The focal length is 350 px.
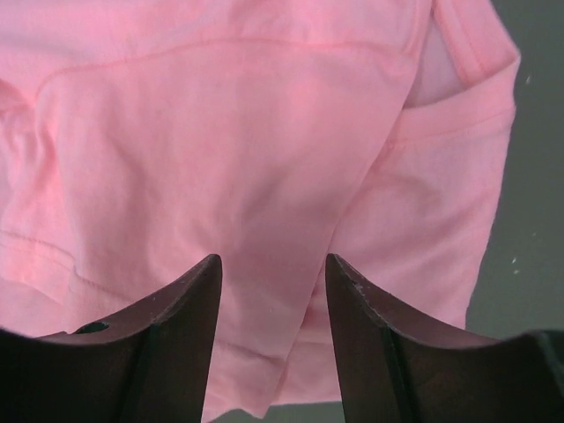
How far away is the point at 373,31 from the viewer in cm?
16.0

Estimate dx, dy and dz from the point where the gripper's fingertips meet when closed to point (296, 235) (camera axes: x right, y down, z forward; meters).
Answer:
(0.011, -0.010, 0.016)

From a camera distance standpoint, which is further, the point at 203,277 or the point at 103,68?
the point at 103,68

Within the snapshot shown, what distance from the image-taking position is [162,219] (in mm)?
171

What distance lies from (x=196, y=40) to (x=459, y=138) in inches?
5.24

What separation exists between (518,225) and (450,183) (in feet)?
0.117

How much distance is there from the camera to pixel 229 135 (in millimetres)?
167

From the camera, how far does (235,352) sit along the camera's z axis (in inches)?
6.65

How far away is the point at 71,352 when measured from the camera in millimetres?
42

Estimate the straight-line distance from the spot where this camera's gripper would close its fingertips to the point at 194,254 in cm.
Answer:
4.4

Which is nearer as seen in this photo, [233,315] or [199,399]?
[199,399]

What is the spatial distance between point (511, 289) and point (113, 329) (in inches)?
6.49

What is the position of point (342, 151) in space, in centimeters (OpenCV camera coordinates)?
(2.8, -3.0, 16.2)

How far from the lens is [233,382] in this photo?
0.167m

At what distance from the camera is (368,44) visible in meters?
0.160

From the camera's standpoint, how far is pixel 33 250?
169 millimetres

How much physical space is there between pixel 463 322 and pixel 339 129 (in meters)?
0.107

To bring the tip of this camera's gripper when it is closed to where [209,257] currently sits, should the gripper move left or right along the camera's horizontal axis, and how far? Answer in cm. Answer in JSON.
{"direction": "left", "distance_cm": 2.5}

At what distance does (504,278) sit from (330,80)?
0.122 metres

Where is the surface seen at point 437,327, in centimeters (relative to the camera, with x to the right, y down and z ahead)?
(3.4, 2.5, 7.5)

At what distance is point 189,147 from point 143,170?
0.086 feet

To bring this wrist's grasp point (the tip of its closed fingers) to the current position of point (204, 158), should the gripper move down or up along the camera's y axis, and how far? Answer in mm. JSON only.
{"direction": "up", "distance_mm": 48}

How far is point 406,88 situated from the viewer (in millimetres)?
159

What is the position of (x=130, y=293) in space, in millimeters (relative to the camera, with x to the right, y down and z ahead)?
(-74, 39, 169)

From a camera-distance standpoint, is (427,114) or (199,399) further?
(427,114)
